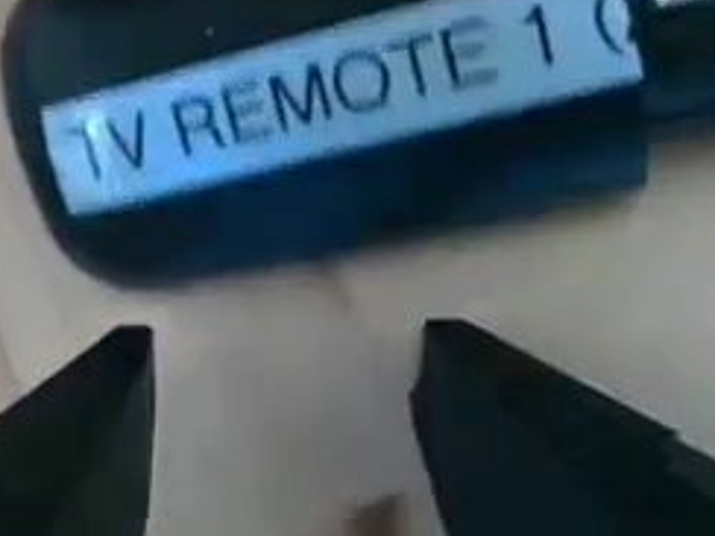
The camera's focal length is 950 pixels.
Operator: closest to cam between point (549, 83) and point (65, 355)?
Robot: point (549, 83)
Operator: Guess how far point (517, 62) is from the lens.
Robot: 8.7 cm
Operator: Tell me the distance between point (517, 62) and point (65, 355).
Robot: 6.0 cm
Operator: Give the depth of point (435, 200) relative to the camera.
Robot: 9.4 cm
Operator: Next, the distance between point (408, 396) and point (637, 95).
Robot: 3.8 cm
Operator: Please report the distance between the lens and point (147, 197).
Robot: 9.0 cm
Operator: Tell me how far into the scene point (408, 396) sits, measured from the camera.
Robot: 10.4 cm
Operator: how far away is point (637, 95) from the camera in this shot
Robot: 8.8 cm
